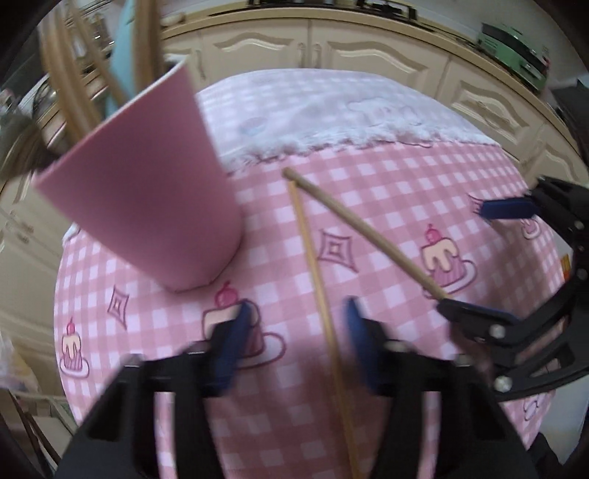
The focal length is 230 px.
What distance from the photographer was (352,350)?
11.4 cm

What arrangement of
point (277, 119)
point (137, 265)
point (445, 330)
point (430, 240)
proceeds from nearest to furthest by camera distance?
point (137, 265) → point (445, 330) → point (430, 240) → point (277, 119)

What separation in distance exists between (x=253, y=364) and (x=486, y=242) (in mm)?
196

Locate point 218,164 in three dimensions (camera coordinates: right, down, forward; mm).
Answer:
(-39, -41, 103)

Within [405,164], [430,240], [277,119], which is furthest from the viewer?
[277,119]

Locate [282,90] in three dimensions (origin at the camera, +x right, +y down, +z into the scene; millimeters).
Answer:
(-17, -188, 226)

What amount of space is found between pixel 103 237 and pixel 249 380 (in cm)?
10.1

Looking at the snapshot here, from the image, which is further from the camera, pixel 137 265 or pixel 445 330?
pixel 445 330

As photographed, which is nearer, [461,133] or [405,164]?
[405,164]

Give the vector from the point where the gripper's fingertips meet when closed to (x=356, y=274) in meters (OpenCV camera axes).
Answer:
(0.036, -0.018, 0.002)

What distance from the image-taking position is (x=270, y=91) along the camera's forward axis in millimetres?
225

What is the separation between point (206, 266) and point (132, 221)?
0.057m

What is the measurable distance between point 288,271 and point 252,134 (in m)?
0.134

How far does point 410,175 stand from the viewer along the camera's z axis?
0.167m

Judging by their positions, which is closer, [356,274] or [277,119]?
[356,274]

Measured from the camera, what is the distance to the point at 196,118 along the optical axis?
0.229ft

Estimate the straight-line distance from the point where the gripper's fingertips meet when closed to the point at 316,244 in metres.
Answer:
0.040

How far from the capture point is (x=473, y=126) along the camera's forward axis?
0.213m

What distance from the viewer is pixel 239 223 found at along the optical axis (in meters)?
0.138

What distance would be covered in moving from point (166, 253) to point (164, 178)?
0.040 m

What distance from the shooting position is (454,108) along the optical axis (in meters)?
0.477

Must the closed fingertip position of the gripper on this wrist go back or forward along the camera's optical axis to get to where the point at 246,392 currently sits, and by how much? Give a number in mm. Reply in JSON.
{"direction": "back", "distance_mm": 27}

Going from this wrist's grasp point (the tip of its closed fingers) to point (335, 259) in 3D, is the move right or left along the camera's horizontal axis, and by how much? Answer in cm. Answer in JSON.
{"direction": "right", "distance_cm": 2.4}

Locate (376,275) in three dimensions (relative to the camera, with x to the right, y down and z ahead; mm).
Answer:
(48, 17, 132)

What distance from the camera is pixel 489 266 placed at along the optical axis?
0.429 feet

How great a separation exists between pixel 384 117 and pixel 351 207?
0.129 metres

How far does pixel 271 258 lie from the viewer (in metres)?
0.138
